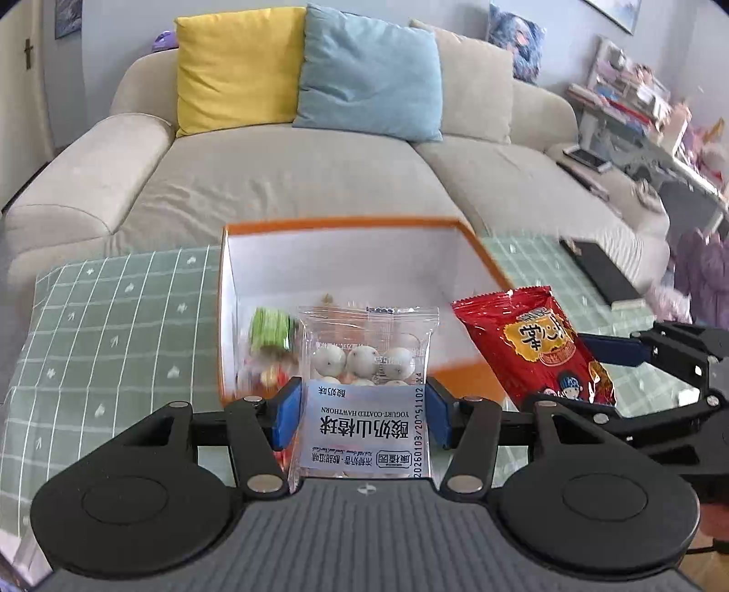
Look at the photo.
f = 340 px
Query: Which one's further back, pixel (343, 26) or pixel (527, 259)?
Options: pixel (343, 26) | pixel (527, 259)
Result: pixel (343, 26)
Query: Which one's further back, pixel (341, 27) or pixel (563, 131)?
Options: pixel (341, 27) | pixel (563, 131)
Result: pixel (563, 131)
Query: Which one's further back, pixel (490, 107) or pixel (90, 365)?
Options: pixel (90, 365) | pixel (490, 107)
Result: pixel (490, 107)
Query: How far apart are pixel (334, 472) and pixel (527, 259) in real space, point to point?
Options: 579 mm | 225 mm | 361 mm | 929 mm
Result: 579 mm
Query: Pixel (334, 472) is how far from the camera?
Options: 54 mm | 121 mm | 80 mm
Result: 121 mm
